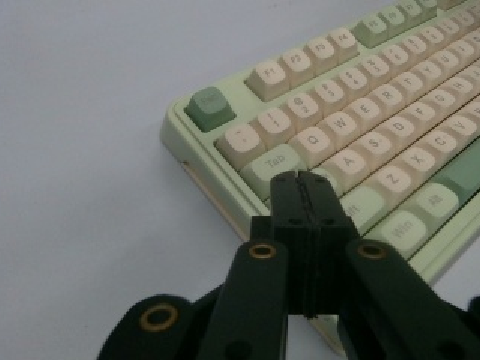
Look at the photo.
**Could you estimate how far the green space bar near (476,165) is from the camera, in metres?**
0.155 m.

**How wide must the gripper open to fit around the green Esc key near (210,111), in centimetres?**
Something like 1.9 cm.

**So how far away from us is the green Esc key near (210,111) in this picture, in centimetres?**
The depth is 15.5 cm.

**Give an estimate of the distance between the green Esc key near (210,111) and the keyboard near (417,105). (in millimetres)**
Around 110 mm.

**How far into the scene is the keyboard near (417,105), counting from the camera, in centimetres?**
17.5 cm from the camera.

